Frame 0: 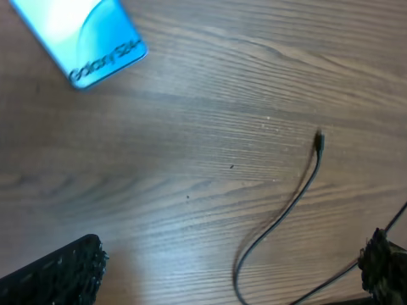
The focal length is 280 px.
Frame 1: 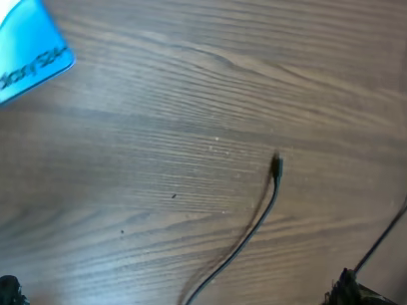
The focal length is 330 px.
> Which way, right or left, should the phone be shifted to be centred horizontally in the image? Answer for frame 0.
Right
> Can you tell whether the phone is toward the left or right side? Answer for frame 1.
Left
